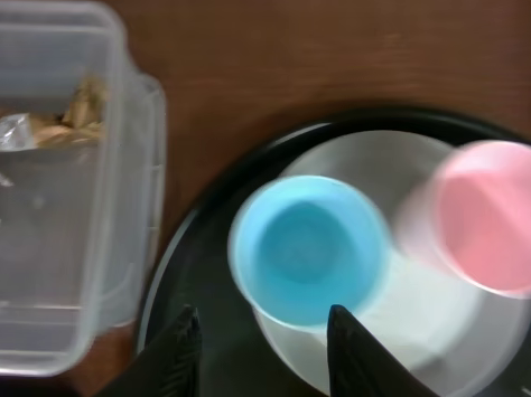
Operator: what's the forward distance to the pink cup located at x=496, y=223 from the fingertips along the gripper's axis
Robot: 0.104 m
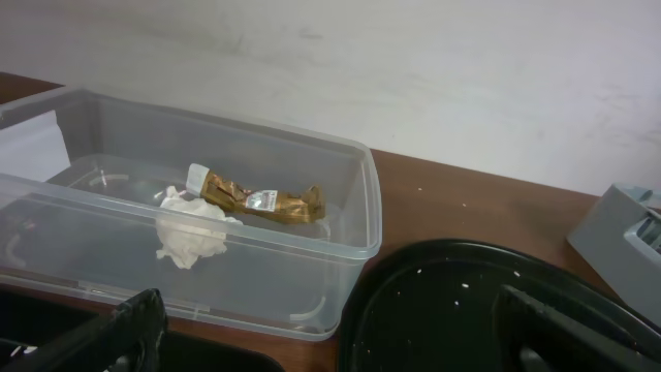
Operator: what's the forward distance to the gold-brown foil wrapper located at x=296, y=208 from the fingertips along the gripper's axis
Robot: 0.243 m
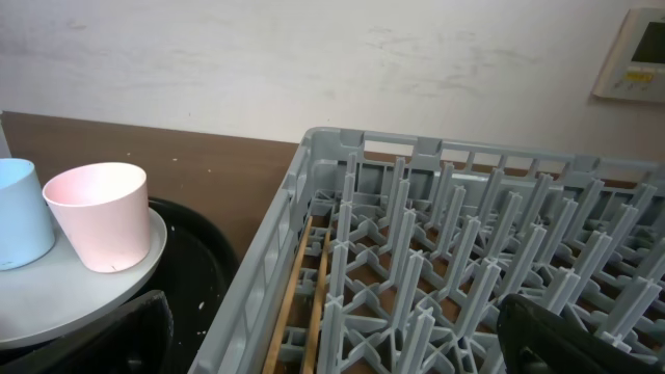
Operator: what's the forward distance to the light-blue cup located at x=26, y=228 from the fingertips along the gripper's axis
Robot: 0.188 m
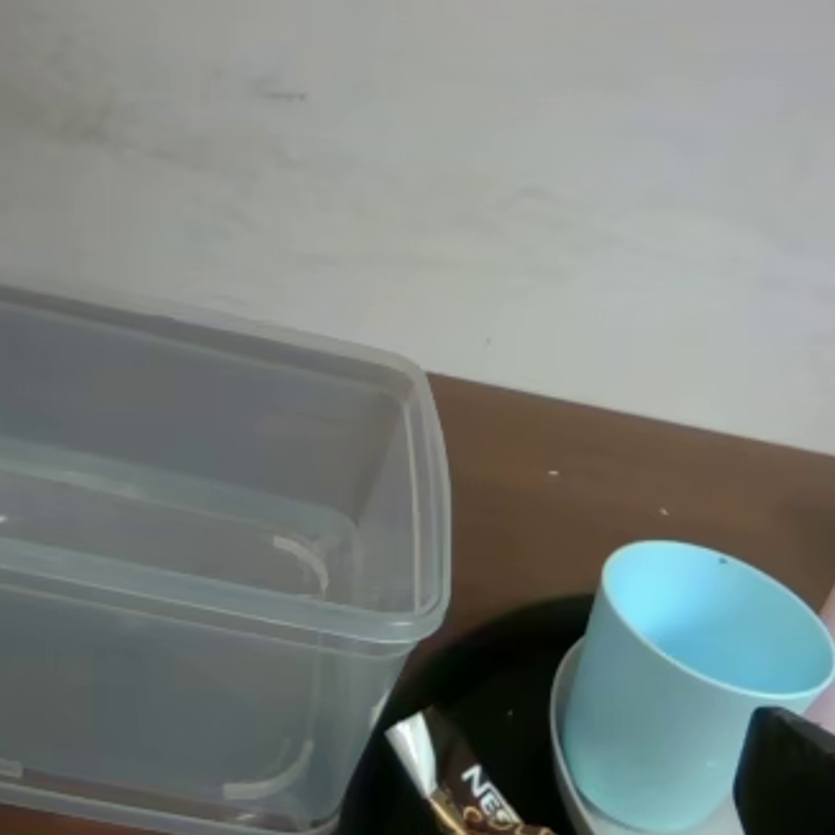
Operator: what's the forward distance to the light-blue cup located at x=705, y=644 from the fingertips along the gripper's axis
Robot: 0.179 m
